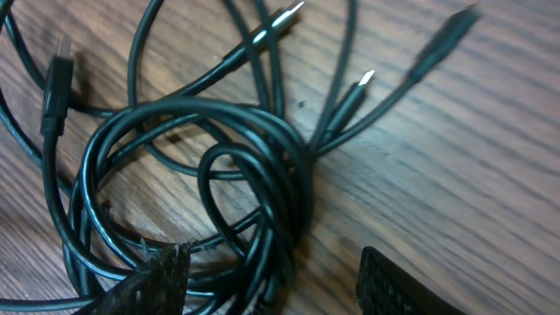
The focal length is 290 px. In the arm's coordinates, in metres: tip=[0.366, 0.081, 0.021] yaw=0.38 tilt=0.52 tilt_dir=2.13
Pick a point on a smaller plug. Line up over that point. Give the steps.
Smaller plug: pixel (61, 66)
Spot straight below the gripper: (281, 248)
Gap right in the image ≈ -0.104 m
Gap up in the image ≈ 0.078 m
Image right, in the arm's axes = (cos(yaw), sin(yaw)) = (cos(0.38), sin(0.38)) = (0.929, 0.371)
Image up, in the arm's axes = (-sin(yaw), cos(yaw)) = (-0.371, 0.929)
Move = gap right * image right + gap up * image up = -0.104 * (0.929, 0.371) + 0.078 * (-0.371, 0.929) = (-0.126, 0.034) m
New position = tip + move = (0.366, 0.081) + (-0.126, 0.034) = (0.240, 0.115) m
Distance to move = sqrt((-0.126)^2 + 0.034^2) = 0.131 m
Lined up before the move (within 0.02 m)? 0.131 >= 0.02, so no
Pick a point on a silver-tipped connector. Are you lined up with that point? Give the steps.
Silver-tipped connector: pixel (368, 77)
Spot straight below the gripper: (281, 248)
Gap right in the image ≈ 0.037 m
Gap up in the image ≈ 0.072 m
Image right, in the arm's axes = (cos(yaw), sin(yaw)) = (cos(0.38), sin(0.38)) = (0.929, 0.371)
Image up, in the arm's axes = (-sin(yaw), cos(yaw)) = (-0.371, 0.929)
Move = gap right * image right + gap up * image up = 0.037 * (0.929, 0.371) + 0.072 * (-0.371, 0.929) = (0.008, 0.081) m
New position = tip + move = (0.366, 0.081) + (0.008, 0.081) = (0.374, 0.162) m
Distance to move = sqrt(0.008^2 + 0.081^2) = 0.081 m
Lined up (within 0.02 m)? 0.081 >= 0.02, so no
